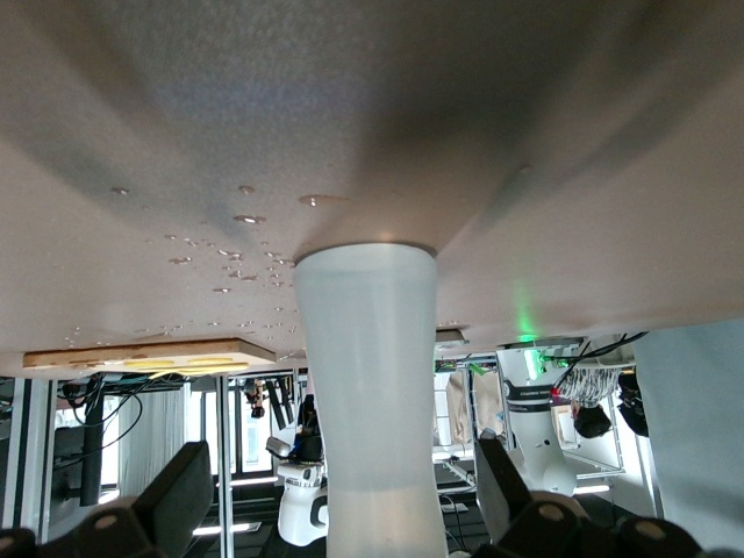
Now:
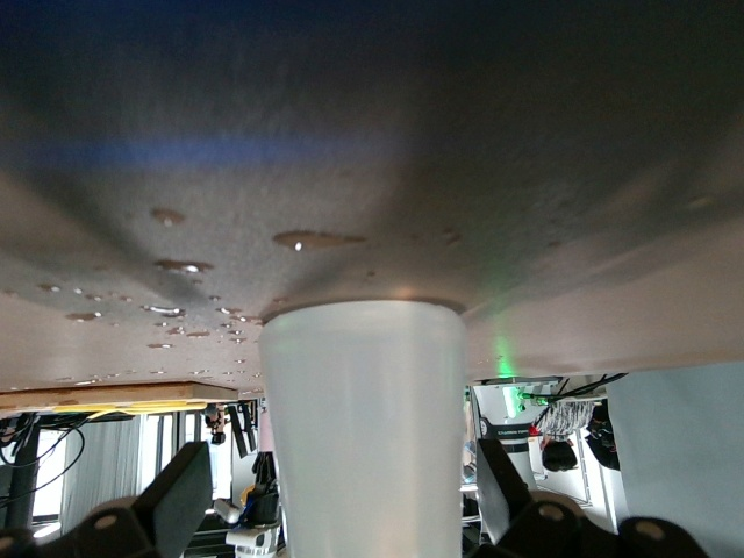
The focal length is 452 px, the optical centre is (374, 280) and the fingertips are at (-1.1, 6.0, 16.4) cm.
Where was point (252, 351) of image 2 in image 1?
[288, 297]
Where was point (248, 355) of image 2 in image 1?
[284, 301]
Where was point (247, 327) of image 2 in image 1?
[284, 270]
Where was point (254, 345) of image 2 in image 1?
[289, 290]
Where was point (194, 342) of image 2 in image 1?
[246, 286]
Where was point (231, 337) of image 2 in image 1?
[273, 281]
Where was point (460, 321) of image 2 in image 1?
[434, 263]
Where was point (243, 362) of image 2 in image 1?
[281, 310]
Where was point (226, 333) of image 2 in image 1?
[269, 276]
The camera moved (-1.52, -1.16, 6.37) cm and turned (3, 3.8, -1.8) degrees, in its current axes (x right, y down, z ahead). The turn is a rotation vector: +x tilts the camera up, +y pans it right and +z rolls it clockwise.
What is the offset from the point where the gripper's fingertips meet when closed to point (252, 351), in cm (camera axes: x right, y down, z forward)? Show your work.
In image 1: (288, 297)
Lens distortion: small
With the camera's turn undone = (288, 297) rotated by (-3, -3.8, 1.8) degrees = (255, 318)
Parallax in y = 318 − 351 = -33 px
Pixels from centre = 318 − 280 = 38 px
Depth = (focal length × move down − pixels from centre × move ahead) / parallax = (452 × (-1.16) − 38 × 6.37) / (-33) = (-524.32 − 242.06) / (-33) = -766.38 / (-33) = 23.2 cm
Right of the camera = (x − centre x) × depth / focal length = (252 − 374) × 23.2 / 452 = -6.3 cm
Down from the camera = (y − centre y) × depth / focal length = (351 − 280) × 23.2 / 452 = 3.6 cm
Offset = (right, down, depth) − fingertips = (-6.3, 3.6, 23.2) − (-1.1, 6.0, 16.4) = (-5.2, -2.4, 6.8) cm
Is that point where the fingertips would close? no
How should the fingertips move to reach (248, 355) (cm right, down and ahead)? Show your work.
In image 1: (284, 301)
Lens distortion: small
With the camera's turn undone = (284, 301) rotated by (-3, -3.8, 1.8) degrees = (251, 322)
Parallax in y = 322 − 355 = -33 px
Pixels from centre = 322 − 280 = 42 px
Depth = (focal length × move down − pixels from centre × move ahead) / parallax = (452 × (-1.16) − 42 × 6.37) / (-33) = (-524.32 − 267.54) / (-33) = -791.86 / (-33) = 24.0 cm
Right of the camera = (x − centre x) × depth / focal length = (248 − 374) × 24.0 / 452 = -6.7 cm
Down from the camera = (y − centre y) × depth / focal length = (355 − 280) × 24.0 / 452 = 4.0 cm
Offset = (right, down, depth) − fingertips = (-6.7, 4.0, 24.0) − (-1.1, 6.0, 16.4) = (-5.6, -2.0, 7.6) cm
Is that point where the fingertips would close? no
